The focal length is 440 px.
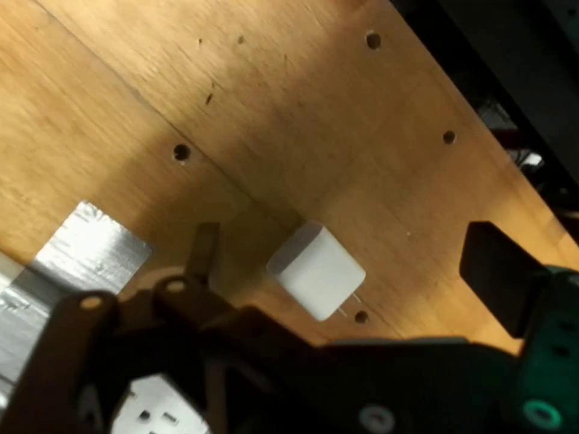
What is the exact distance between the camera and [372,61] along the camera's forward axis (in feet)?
0.920

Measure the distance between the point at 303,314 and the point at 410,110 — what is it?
0.152 metres

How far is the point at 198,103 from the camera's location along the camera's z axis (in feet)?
0.825

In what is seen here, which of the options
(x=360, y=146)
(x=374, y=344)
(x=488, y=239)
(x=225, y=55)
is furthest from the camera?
(x=360, y=146)

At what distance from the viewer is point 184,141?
0.828 ft

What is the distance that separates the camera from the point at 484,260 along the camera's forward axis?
151 millimetres

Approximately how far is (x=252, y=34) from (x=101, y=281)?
16.7 cm

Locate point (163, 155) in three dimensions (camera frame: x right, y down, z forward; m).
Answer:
(-0.072, -0.035, 0.250)

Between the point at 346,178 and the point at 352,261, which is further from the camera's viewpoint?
the point at 346,178

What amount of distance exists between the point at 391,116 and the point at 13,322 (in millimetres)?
250

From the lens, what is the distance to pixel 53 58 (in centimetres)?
22.5

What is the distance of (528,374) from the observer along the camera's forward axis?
0.077 meters

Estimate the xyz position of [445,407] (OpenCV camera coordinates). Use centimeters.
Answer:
(2.8, 3.4, 7.9)

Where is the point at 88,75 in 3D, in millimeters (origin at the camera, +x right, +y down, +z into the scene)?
(-107, -75, 232)

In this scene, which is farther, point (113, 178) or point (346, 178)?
point (346, 178)

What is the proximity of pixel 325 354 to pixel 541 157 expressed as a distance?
0.332 meters

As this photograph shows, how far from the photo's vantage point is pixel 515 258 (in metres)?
0.133

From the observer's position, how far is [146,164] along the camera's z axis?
9.76 inches

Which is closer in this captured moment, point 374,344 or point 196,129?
point 374,344

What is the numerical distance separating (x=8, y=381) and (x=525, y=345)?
0.261 m

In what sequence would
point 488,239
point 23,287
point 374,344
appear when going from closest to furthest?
point 374,344 < point 488,239 < point 23,287

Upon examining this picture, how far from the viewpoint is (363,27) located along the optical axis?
0.904 ft

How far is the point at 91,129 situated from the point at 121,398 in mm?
170
